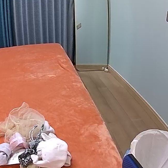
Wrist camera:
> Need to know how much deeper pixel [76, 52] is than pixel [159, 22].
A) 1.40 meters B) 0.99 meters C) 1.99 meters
B) 0.99 meters
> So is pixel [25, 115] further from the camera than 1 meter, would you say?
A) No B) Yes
A) No
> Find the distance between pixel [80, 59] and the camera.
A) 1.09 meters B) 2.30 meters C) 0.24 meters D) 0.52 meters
B) 2.30 meters
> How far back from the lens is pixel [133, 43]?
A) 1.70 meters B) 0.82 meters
A) 1.70 meters
